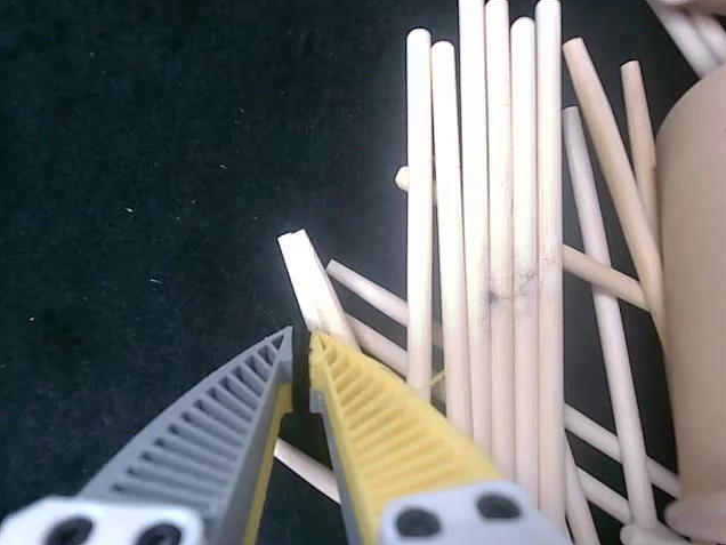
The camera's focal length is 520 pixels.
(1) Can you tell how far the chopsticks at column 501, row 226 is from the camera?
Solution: About 13.3 centimeters.
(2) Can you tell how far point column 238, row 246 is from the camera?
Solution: About 14.5 centimeters.
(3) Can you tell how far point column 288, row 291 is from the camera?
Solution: About 14.5 centimeters.
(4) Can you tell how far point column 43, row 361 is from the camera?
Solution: About 14.1 centimeters.
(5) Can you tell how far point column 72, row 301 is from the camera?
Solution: About 14.3 centimeters.
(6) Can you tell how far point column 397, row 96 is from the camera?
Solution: About 14.9 centimeters.
